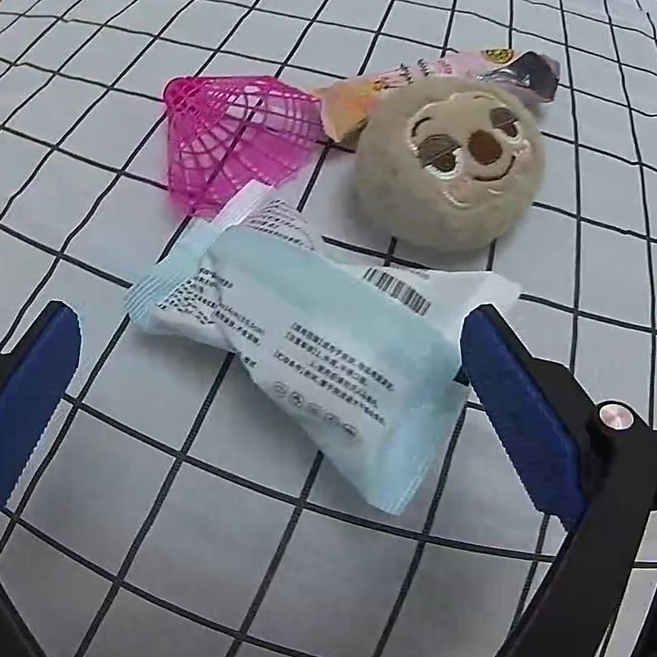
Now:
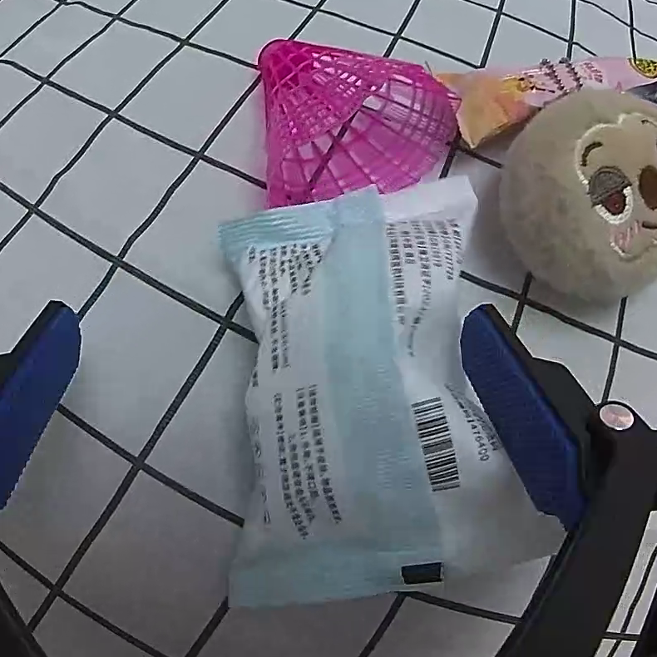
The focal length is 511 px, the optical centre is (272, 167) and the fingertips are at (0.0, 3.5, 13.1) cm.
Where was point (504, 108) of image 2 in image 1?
[362, 107]
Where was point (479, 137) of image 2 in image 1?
[342, 133]
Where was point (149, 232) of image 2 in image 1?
[83, 231]
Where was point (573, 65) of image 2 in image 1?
[426, 63]
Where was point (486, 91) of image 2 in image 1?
[347, 95]
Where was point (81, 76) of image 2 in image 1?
[29, 121]
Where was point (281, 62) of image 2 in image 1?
[176, 94]
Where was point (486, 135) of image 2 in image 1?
[347, 130]
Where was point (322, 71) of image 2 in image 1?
[214, 97]
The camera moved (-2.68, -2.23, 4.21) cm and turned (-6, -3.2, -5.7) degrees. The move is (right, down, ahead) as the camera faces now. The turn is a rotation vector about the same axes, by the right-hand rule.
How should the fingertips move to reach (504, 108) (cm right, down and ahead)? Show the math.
In image 1: (362, 107)
Lens distortion: too large to triangulate
Depth ≈ 16.2 cm
Right of the camera ≈ 8.0 cm
Down from the camera ≈ -2.0 cm
From the fingertips = (right, down, depth) − fingertips = (8.0, -2.0, 16.2) − (0.0, 3.5, 13.1) = (8.0, -5.5, 3.1) cm
Would the fingertips close on that exact spot? no
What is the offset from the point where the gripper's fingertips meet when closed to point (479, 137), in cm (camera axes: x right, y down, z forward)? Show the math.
In image 1: (342, 133)
Lens distortion: too large to triangulate
Depth ≈ 16.3 cm
Right of the camera ≈ 7.0 cm
Down from the camera ≈ -1.0 cm
From the fingertips = (right, down, depth) − fingertips = (7.0, -1.0, 16.3) − (0.0, 3.5, 13.1) = (7.0, -4.5, 3.2) cm
Would the fingertips close on that exact spot? no
